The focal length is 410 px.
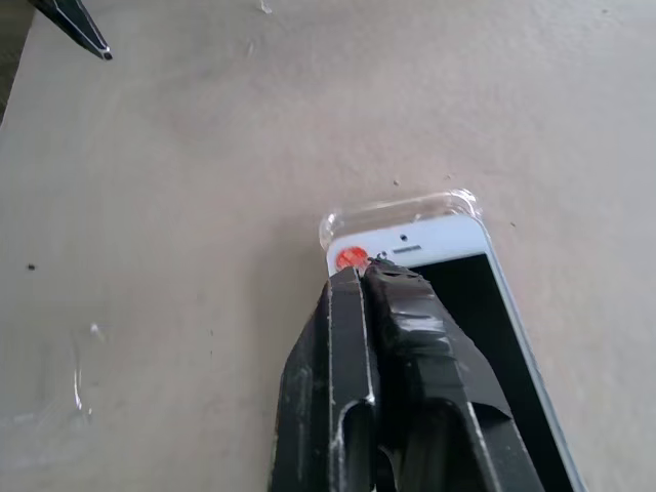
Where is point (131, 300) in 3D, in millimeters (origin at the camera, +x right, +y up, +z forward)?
(-75, -22, 157)

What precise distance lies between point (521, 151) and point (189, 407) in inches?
6.31

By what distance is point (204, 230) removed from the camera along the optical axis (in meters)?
0.167

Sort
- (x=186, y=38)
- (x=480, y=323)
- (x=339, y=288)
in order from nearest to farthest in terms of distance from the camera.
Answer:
(x=339, y=288) < (x=480, y=323) < (x=186, y=38)

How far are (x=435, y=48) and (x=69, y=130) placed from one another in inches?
7.37

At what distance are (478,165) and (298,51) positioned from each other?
0.111 meters

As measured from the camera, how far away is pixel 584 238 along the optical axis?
0.476ft

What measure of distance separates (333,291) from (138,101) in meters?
0.181

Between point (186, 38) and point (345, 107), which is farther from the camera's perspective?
point (186, 38)

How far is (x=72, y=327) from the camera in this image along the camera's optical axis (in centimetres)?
15.5

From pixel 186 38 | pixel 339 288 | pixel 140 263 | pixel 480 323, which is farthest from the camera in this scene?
pixel 186 38

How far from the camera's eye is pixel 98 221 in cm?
17.5

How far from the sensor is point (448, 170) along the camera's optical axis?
0.165m

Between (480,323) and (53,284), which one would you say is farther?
(53,284)

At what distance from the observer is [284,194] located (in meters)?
0.170

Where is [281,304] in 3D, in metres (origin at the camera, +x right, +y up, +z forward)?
(-0.015, -0.022, 0.149)

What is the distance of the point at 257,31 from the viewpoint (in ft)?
0.720

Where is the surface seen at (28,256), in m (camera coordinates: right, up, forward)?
(-0.127, -0.005, 0.172)

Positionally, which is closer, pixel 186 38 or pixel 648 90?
pixel 648 90

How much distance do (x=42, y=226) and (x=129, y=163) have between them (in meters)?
0.047

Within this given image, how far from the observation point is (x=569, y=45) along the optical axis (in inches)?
7.26

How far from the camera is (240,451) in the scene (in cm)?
12.9

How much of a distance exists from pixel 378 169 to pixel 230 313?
8.4 centimetres
